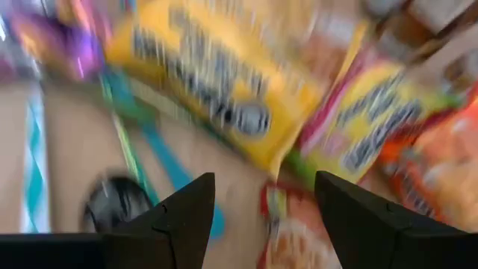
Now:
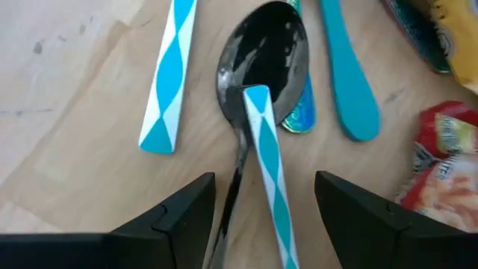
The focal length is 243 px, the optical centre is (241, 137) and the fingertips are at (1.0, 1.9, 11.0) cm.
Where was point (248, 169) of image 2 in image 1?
out of view
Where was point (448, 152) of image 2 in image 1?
[276, 218]
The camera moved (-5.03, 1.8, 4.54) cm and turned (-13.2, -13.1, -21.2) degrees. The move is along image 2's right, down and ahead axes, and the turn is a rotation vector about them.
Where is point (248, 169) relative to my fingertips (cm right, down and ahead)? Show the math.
Match in image 1: out of view, so can't triangulate
Estimated depth ≈ 11.2 cm
Right of the camera = (x - centre x) * depth / focal length = (248 - 241) * 11.2 / 243 = 0.3 cm
Down from the camera = (y - centre y) * depth / focal length = (169 - 137) * 11.2 / 243 = 1.5 cm
From the fingertips = (right, down, depth) - fingertips = (0.3, 1.5, 11.2) - (1.0, 1.9, 11.0) = (-0.7, -0.4, 0.2) cm
Would closing now pinch that exact spot? yes
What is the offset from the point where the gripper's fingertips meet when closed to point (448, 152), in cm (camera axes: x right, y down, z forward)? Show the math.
Match in image 1: (276, 218)
Lens distortion: small
Corrected for the turn = (276, 218) rotated by (13.2, 13.1, 21.2) degrees = (309, 180)
Disparity in x = 309 - 448 = -139 px
Pixels from centre = 309 - 241 = 68 px
Depth = (focal length * move right - pixels from centre * move ahead) / disparity = (243 * (-5.03) - 68 * 4.54) / (-139) = (-1222.29 - 308.72) / (-139) = -1531.01 / (-139) = 11.0 cm
Right of the camera = (x - centre x) * depth / focal length = (448 - 241) * 11.0 / 243 = 9.4 cm
Down from the camera = (y - centre y) * depth / focal length = (152 - 137) * 11.0 / 243 = 0.7 cm
From the fingertips = (right, down, depth) - fingertips = (9.4, 0.7, 11.0) - (1.0, 1.9, 11.0) = (8.4, -1.2, 0.0) cm
Would closing now pinch that exact spot? no
